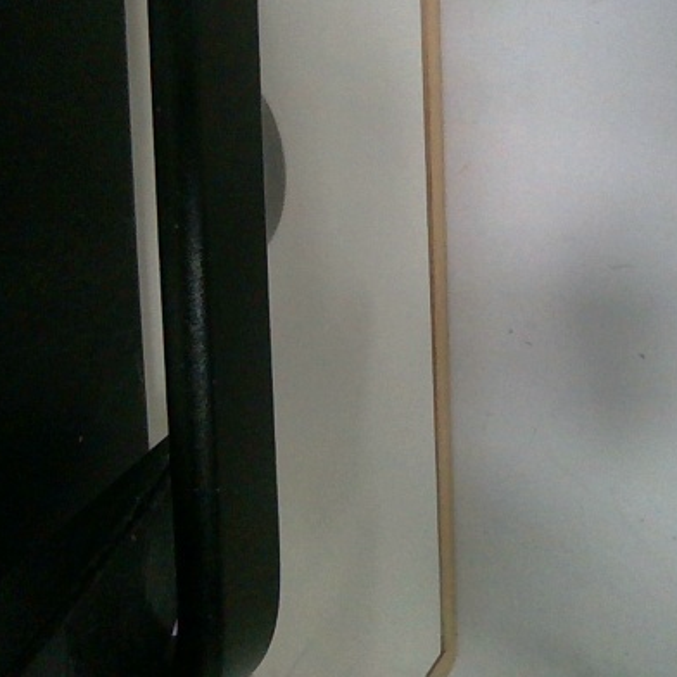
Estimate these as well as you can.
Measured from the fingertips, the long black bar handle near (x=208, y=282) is 43 millimetres away.
